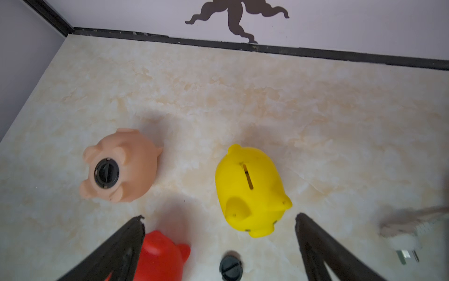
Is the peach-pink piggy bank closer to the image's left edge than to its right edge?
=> yes
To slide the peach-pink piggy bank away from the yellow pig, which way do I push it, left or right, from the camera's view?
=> left
